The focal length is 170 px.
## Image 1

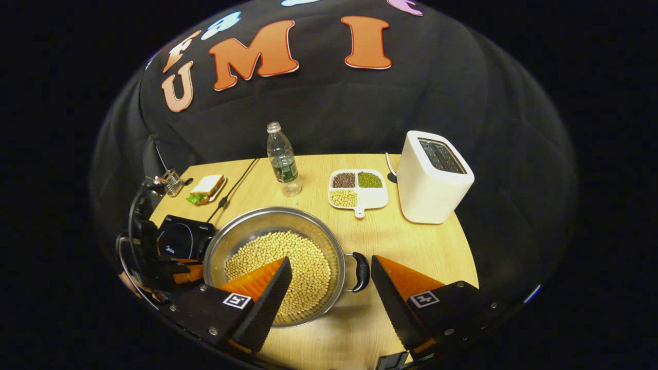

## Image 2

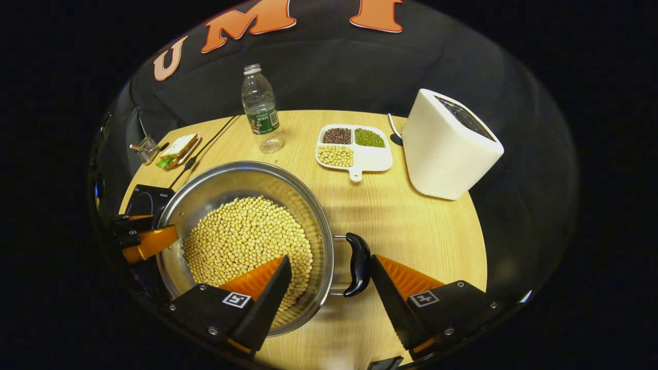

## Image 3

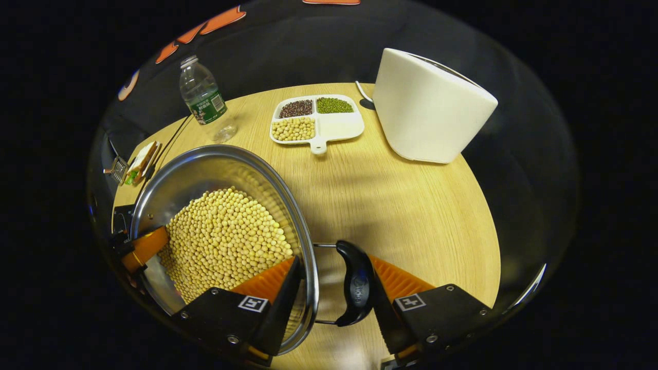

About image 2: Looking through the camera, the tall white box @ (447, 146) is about 7.3 in away.
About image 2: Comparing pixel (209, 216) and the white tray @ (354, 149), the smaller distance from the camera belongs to pixel (209, 216).
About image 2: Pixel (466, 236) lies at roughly 9.3 in from the camera.
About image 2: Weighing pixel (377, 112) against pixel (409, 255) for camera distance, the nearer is pixel (409, 255).
